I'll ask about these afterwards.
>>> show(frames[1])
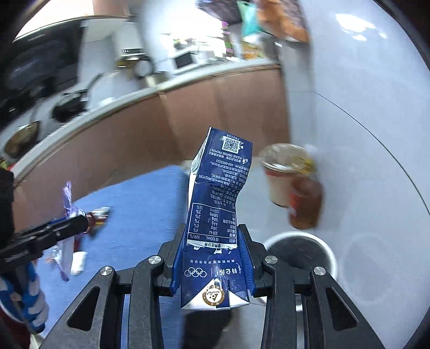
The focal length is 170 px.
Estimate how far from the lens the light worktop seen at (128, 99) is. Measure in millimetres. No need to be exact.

It's roughly 841 mm from the lens.

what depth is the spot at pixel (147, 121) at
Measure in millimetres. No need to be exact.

Roughly 1023 mm from the viewpoint.

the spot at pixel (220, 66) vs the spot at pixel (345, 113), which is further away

My answer is the spot at pixel (220, 66).

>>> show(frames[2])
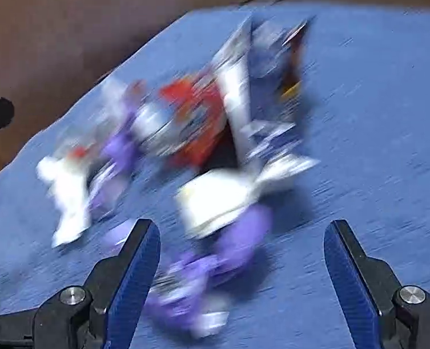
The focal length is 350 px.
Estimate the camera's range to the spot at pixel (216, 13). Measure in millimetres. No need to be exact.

I'd estimate 526 mm.

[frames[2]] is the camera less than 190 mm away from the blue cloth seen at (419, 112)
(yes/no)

No.

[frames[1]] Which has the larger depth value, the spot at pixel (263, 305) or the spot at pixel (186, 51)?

It would be the spot at pixel (186, 51).

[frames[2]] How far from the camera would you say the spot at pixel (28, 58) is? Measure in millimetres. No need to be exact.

I'd estimate 508 mm.

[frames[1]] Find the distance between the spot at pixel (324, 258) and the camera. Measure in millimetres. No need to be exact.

It's roughly 366 mm from the lens.

